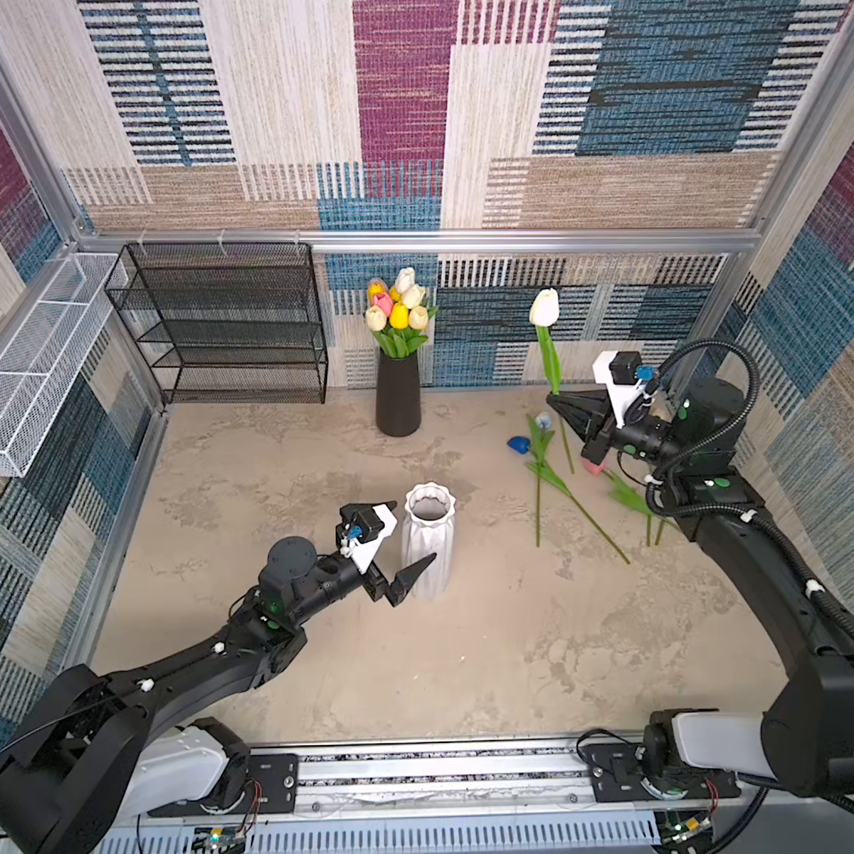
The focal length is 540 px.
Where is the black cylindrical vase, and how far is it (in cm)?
(398, 382), 108.0 cm
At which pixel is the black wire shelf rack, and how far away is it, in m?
(265, 340), 1.172 m
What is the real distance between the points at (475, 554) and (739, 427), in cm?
50.9
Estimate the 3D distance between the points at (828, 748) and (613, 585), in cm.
53.0
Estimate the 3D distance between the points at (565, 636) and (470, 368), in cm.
62.2
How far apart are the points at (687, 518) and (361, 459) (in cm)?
65.3
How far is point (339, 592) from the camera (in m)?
0.690
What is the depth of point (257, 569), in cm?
61.3
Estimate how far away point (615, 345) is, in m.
1.204
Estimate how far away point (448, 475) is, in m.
1.091
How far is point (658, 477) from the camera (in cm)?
62.6
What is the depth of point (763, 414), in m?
0.996
